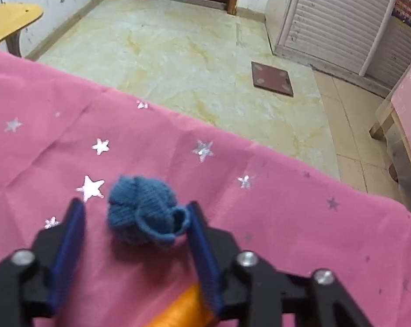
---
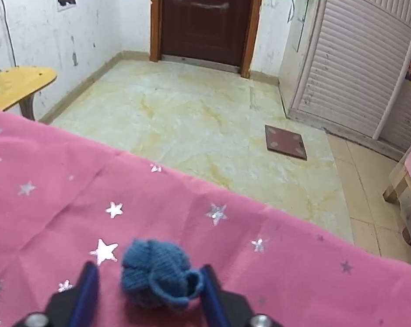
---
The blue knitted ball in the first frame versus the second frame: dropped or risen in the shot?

risen

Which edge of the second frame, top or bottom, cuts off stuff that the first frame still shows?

bottom

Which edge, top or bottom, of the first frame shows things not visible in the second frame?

bottom

